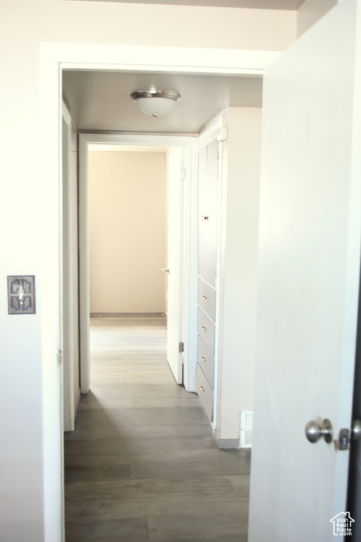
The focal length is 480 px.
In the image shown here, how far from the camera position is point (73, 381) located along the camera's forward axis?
3.52 meters

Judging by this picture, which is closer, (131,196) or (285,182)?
(285,182)

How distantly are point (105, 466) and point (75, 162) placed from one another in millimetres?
2309

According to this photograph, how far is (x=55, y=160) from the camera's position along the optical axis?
179cm

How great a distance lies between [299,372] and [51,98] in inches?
50.4

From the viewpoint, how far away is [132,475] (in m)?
2.85

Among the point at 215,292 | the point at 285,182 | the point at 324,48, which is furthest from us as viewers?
the point at 215,292

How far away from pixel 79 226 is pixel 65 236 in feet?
2.91

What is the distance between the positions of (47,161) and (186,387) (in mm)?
2924

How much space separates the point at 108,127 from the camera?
12.8 ft

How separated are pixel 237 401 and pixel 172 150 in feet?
8.88

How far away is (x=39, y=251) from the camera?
1790mm

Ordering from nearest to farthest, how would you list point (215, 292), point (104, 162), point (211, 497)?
point (211, 497)
point (215, 292)
point (104, 162)

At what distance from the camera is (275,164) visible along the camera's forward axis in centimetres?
169

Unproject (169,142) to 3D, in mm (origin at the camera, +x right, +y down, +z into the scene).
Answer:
(-93, -1092, 4109)

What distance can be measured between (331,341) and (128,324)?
5586mm

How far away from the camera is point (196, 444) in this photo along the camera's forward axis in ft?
10.7

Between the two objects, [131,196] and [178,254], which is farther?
[131,196]

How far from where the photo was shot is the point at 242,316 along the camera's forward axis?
10.3ft

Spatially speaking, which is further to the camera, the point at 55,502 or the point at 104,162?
the point at 104,162

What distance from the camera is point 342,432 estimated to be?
1.20 meters

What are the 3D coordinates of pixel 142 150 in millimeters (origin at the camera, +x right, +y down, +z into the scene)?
(-541, -1724, 6941)

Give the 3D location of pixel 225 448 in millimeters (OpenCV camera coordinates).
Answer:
(304, 1184, 3232)
